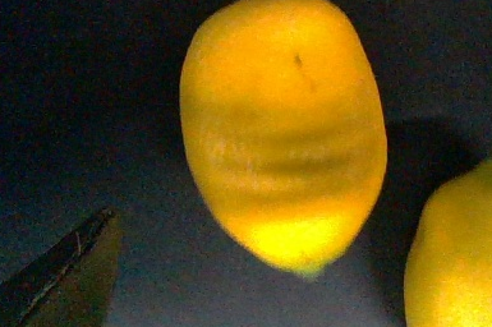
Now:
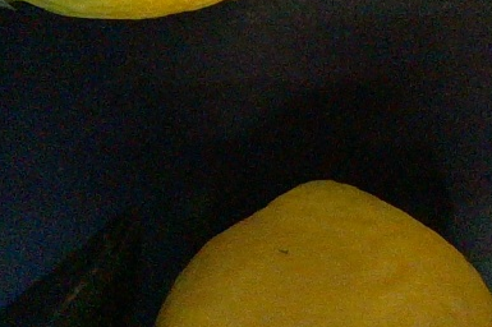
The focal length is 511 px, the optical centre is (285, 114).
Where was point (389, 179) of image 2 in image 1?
hidden
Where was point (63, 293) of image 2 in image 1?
on the gripper
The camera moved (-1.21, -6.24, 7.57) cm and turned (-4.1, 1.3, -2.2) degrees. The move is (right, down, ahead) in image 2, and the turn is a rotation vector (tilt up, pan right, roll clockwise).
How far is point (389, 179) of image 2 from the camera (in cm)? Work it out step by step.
Same point in image 1: hidden, so can't triangulate
Depth by eye ≈ 11.2 cm
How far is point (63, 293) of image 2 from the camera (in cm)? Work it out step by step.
Same point in image 1: it moves with the camera, so can't triangulate
Depth by eye ≈ 7.3 cm
